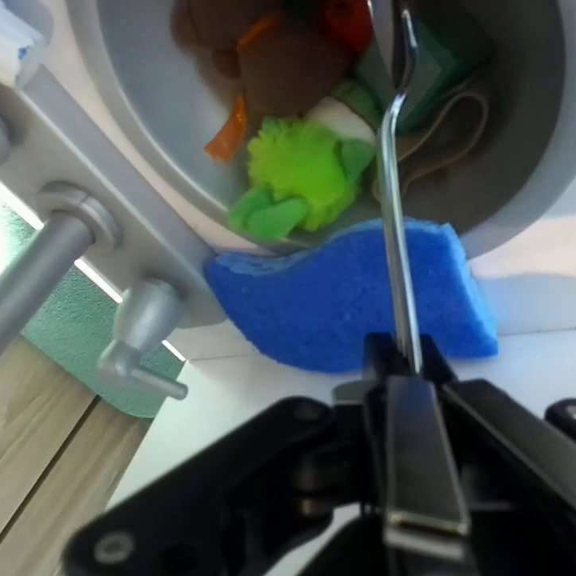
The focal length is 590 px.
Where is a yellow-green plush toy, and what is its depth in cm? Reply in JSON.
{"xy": [312, 150], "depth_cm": 21.6}
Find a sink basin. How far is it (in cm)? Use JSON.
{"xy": [494, 193], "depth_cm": 19.1}
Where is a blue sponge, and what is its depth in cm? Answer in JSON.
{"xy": [305, 301], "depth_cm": 23.5}
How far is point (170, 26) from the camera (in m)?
0.212
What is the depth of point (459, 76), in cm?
18.8
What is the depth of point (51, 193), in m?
0.239
